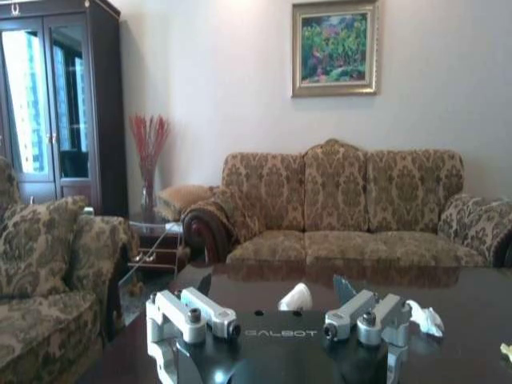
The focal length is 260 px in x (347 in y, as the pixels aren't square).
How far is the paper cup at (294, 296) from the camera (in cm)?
84.7
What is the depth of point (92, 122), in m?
2.429
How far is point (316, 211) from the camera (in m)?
2.249
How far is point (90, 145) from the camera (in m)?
2.447
